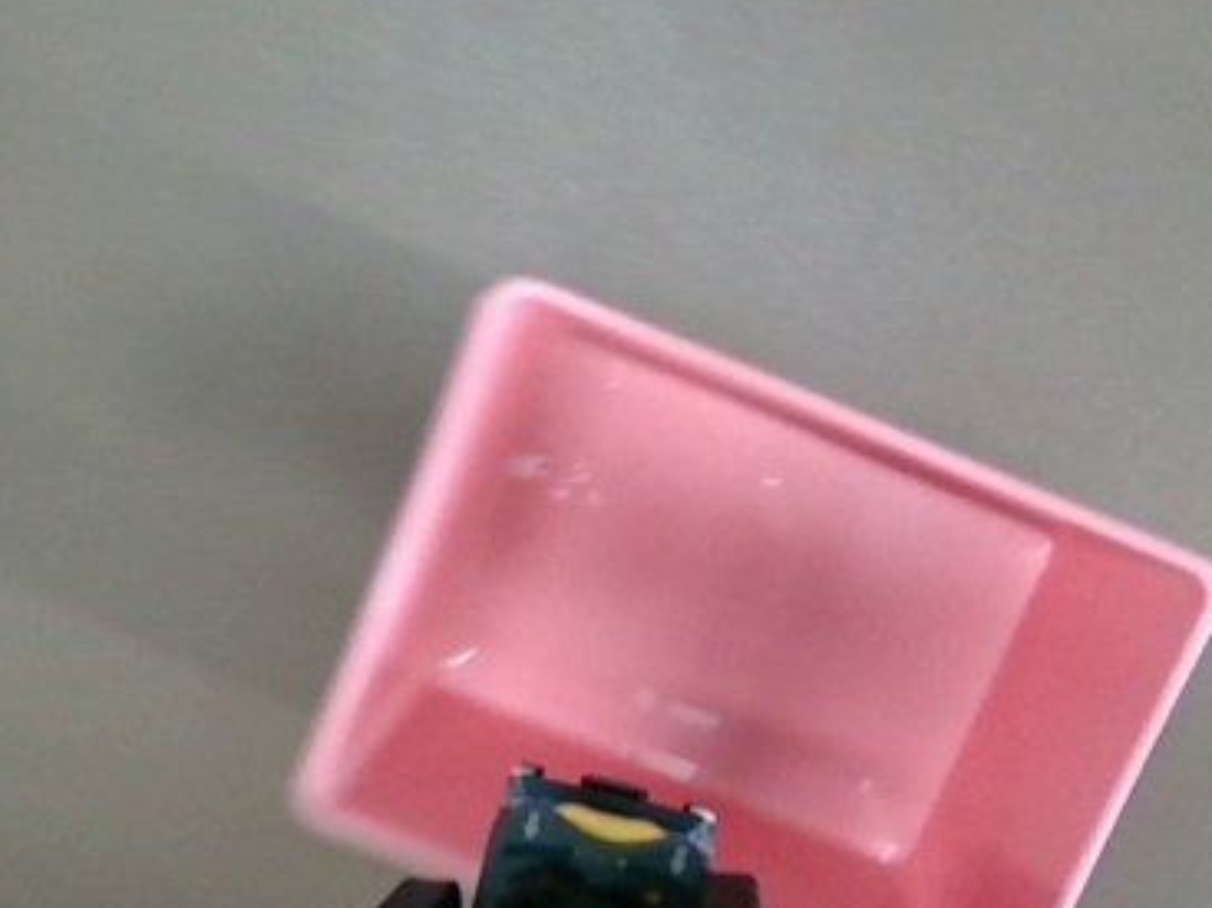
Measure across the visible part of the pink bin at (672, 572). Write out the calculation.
Real size ≈ 14.4 cm
Edges: (391, 540), (1108, 827)
Size in the image = √((1108 − 391)² + (827 − 540)²) = 772 px
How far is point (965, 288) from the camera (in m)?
0.292
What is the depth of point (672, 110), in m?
0.285
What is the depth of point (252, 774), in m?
0.309
